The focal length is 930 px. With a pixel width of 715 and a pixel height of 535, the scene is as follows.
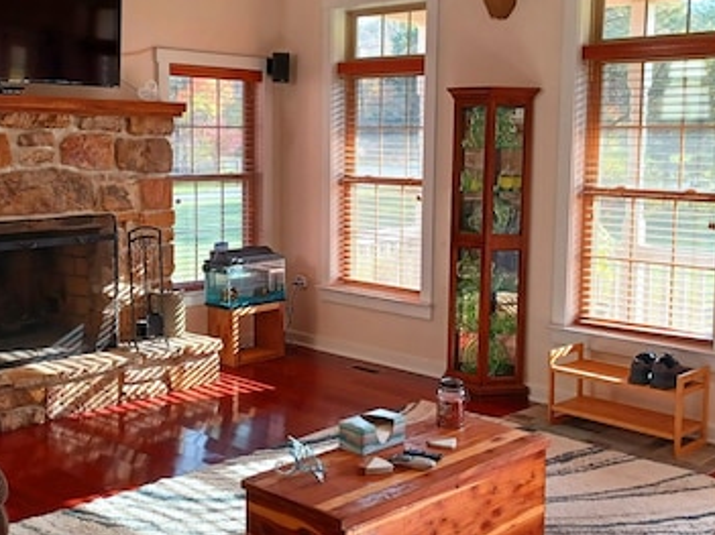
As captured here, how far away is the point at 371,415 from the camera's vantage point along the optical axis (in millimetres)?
3072

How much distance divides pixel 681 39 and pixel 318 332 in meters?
2.98

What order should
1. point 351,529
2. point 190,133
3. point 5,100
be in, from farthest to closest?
point 190,133
point 5,100
point 351,529

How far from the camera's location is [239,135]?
6154 millimetres

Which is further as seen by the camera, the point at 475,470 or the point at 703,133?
the point at 703,133

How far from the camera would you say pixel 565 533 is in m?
3.42

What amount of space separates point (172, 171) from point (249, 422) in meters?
1.68

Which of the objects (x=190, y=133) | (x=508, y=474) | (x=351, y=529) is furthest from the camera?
(x=190, y=133)

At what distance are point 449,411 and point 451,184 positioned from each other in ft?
7.75

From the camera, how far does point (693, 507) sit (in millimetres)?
3712

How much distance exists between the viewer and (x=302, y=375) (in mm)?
5600

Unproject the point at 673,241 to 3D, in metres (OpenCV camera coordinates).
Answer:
(1.57, -0.14, 4.70)

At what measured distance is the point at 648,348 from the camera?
15.4 feet

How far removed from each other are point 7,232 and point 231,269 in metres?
1.52

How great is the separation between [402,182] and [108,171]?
70.4 inches

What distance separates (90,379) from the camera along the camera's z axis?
4795 millimetres

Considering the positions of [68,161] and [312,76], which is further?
[312,76]

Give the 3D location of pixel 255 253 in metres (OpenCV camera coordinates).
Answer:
(-0.65, -0.09, 5.86)

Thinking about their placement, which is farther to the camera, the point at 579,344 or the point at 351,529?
the point at 579,344

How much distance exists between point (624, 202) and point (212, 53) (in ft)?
8.77

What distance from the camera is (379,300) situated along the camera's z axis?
19.2 feet

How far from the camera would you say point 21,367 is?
182 inches

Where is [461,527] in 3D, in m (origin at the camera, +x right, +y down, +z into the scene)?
(0.32, 0.80, 2.93)
